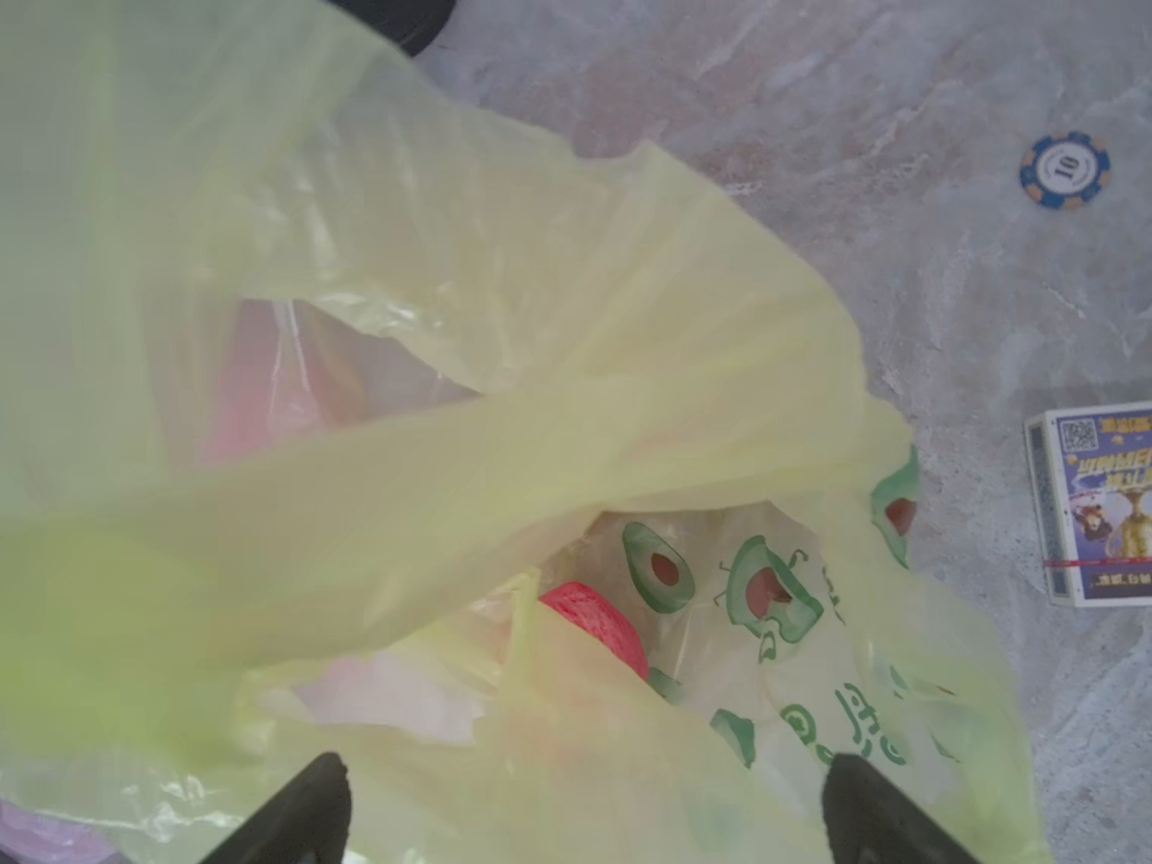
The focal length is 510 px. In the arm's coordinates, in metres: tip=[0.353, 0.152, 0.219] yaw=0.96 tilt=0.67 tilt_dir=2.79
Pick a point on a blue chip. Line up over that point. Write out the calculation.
Blue chip: at (1065, 169)
Spot straight below the gripper: (656, 647)
Gap right in the picture ≈ 0.229 m
Gap up in the picture ≈ 0.246 m
Picture right, in the arm's axes = (cos(yaw), sin(yaw)) = (cos(0.96), sin(0.96)) = (0.574, 0.819)
Picture up, in the arm's axes = (-sin(yaw), cos(yaw)) = (-0.819, 0.574)
Move = gap right · picture right + gap up · picture up = 0.229 · (0.574, 0.819) + 0.246 · (-0.819, 0.574) = (-0.070, 0.329) m
Target = tip + move = (0.353, 0.152) + (-0.070, 0.329) = (0.283, 0.481) m
Distance to move = √((-0.070)² + 0.329²) = 0.336 m
Lined up already (within 0.02 m)? 0.336 ≥ 0.02, so no
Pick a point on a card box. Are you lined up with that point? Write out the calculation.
Card box: at (1126, 503)
Spot straight below the gripper: (656, 647)
Gap right in the picture ≈ 0.223 m
Gap up in the picture ≈ 0.070 m
Picture right, in the arm's axes = (cos(yaw), sin(yaw)) = (cos(0.96), sin(0.96)) = (0.574, 0.819)
Picture up, in the arm's axes = (-sin(yaw), cos(yaw)) = (-0.819, 0.574)
Move = gap right · picture right + gap up · picture up = 0.223 · (0.574, 0.819) + 0.070 · (-0.819, 0.574) = (0.071, 0.223) m
Target = tip + move = (0.353, 0.152) + (0.071, 0.223) = (0.424, 0.375) m
Distance to move = √(0.071² + 0.223²) = 0.234 m
Lined up (within 0.02 m)? 0.234 ≥ 0.02, so no
